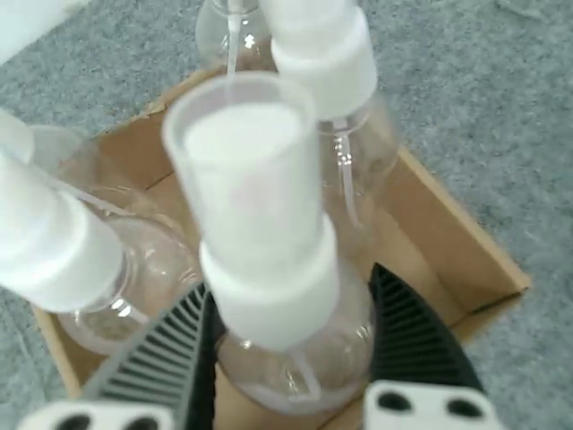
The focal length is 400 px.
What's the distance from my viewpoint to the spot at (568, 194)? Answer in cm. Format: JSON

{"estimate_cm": 22.2}

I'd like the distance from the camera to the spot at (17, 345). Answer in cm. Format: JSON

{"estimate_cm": 23.6}

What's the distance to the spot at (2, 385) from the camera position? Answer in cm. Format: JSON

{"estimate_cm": 22.9}

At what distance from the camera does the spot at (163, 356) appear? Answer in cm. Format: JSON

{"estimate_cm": 9.0}

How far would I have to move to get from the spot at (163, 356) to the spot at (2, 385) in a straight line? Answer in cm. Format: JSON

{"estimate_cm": 20.4}

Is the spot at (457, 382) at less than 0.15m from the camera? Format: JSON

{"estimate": true}

